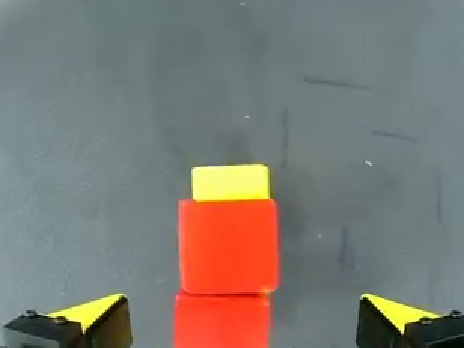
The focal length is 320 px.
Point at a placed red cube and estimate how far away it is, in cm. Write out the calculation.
Location: (226, 237)
Opposite edges: (179, 248), (277, 246)
Size in pixels = sqrt((277 - 179)^2 + (248 - 246)^2) = 98 px
Real size: about 3.1 cm
Depth = focal length * real size / size in pixels = 320 * 3.1 / 98 = 10.1 cm
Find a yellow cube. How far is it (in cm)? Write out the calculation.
Location: (243, 183)
Opposite edges: (192, 184), (268, 181)
Size in pixels = sqrt((268 - 192)^2 + (184 - 181)^2) = 76 px
Real size: about 3.1 cm
Depth = focal length * real size / size in pixels = 320 * 3.1 / 76 = 13.1 cm
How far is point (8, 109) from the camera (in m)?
0.214
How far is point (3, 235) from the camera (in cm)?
20.5
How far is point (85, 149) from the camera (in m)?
0.215
